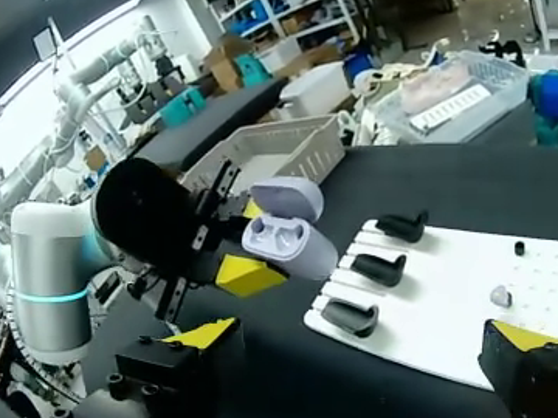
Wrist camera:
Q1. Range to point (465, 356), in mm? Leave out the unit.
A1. 218

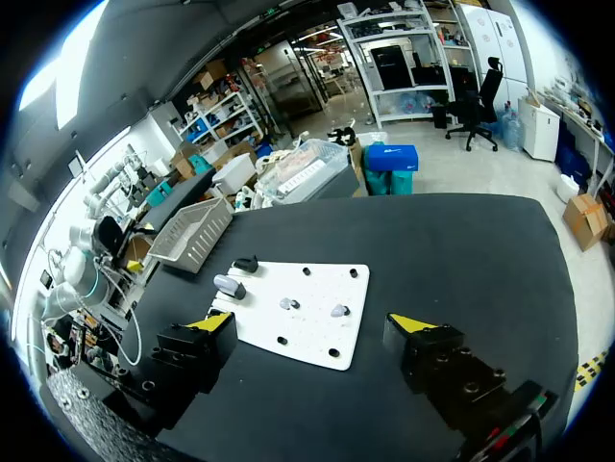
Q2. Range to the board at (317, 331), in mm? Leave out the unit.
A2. 261

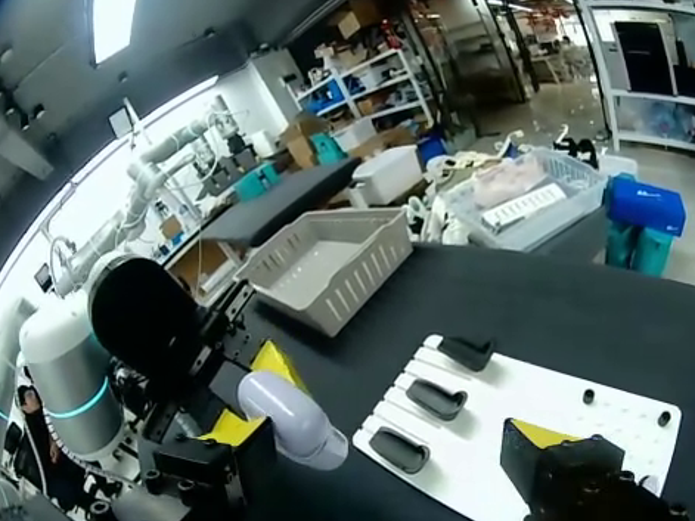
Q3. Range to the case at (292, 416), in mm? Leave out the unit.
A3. 117

